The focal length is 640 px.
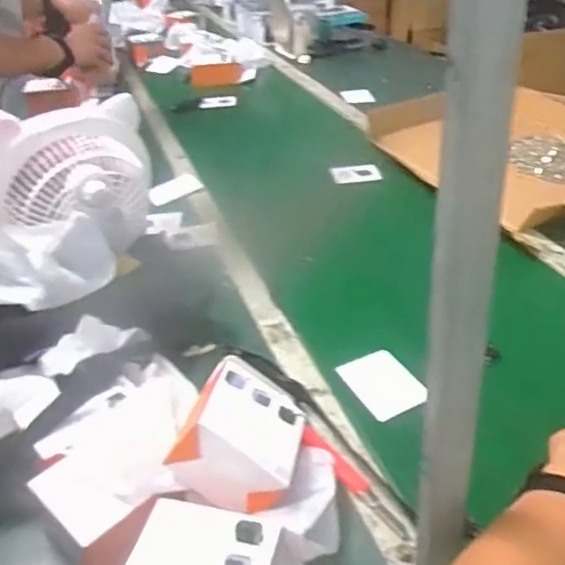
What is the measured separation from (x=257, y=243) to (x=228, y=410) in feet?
4.34

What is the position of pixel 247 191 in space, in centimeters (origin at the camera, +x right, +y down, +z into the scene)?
(-9.8, -25.7, 180.7)

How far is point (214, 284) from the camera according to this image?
0.90 m

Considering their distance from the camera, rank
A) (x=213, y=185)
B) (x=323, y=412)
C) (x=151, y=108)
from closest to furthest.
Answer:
(x=323, y=412) → (x=151, y=108) → (x=213, y=185)

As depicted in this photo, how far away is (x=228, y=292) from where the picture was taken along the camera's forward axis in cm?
88.4

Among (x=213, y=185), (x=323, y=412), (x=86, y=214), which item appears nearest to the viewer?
(x=323, y=412)

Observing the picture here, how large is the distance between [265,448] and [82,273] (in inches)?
14.45

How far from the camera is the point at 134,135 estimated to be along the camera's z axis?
0.89 metres

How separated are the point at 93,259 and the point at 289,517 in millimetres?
434

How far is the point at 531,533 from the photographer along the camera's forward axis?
0.42m

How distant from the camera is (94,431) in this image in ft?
1.93

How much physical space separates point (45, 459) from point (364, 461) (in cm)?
30.0

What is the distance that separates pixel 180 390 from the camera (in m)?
0.67

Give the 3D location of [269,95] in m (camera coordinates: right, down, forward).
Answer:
(-0.036, -0.505, 1.721)

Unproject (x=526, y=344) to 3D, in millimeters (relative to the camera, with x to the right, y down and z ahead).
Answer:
(306, 78, 804)

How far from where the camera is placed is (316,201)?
1919 mm

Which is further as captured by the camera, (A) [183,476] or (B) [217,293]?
(B) [217,293]

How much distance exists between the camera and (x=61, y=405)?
0.65 meters

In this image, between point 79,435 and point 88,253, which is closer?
point 79,435

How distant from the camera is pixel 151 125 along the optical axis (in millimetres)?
1350

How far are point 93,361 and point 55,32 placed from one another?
869mm

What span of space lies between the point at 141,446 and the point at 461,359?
0.30m

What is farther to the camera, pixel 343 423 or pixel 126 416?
pixel 343 423
